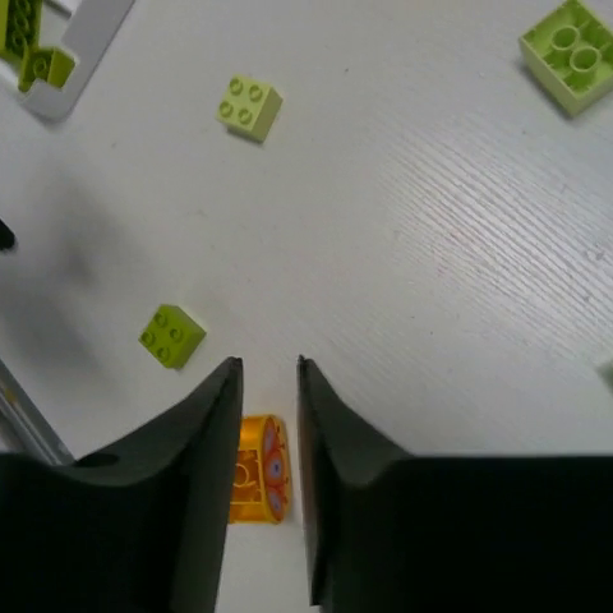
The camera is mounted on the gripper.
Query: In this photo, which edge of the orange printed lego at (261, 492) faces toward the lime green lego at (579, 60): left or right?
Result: right
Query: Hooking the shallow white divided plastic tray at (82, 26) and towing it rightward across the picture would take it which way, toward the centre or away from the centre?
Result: toward the centre
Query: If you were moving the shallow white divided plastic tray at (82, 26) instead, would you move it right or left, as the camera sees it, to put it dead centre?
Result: right
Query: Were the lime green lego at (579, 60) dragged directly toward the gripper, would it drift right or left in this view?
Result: left
